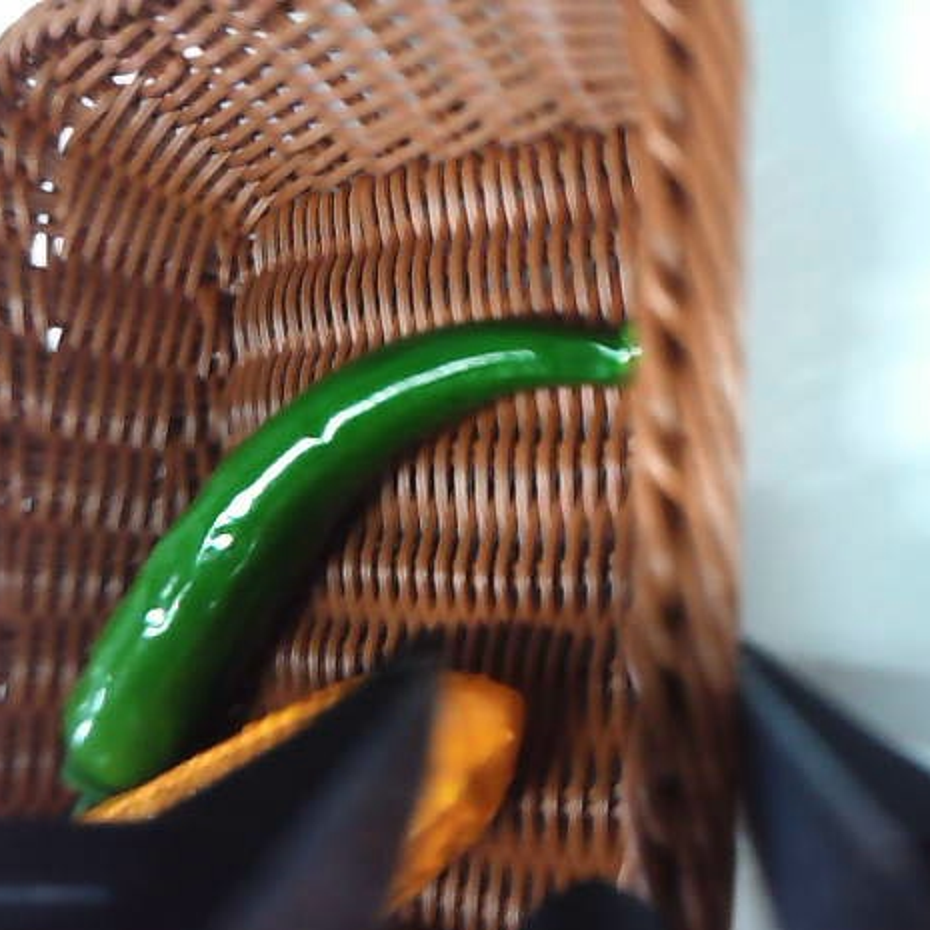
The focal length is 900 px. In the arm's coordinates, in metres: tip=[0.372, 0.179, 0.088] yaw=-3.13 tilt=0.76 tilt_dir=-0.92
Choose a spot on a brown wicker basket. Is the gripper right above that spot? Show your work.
Brown wicker basket: at (215, 199)
Spot straight below the gripper: (742, 690)
Error right in the picture ~ -0.129 m
Error up in the picture ~ 0.124 m
Picture right, in the arm's axes = (cos(yaw), sin(yaw)) = (cos(-3.13), sin(-3.13)) = (-1.000, -0.012)
Picture up, in the arm's axes = (-sin(yaw), cos(yaw)) = (0.012, -1.000)
Move = error right * picture right + error up * picture up = -0.129 * (-1.000, -0.012) + 0.124 * (0.012, -1.000) = (0.130, -0.122) m
Target = tip + move = (0.372, 0.179) + (0.130, -0.122) = (0.502, 0.057) m
Length of the move = sqrt(0.130**2 + (-0.122)**2) = 0.178 m
Lined up (within 0.02 m)? 0.178 >= 0.02, so no
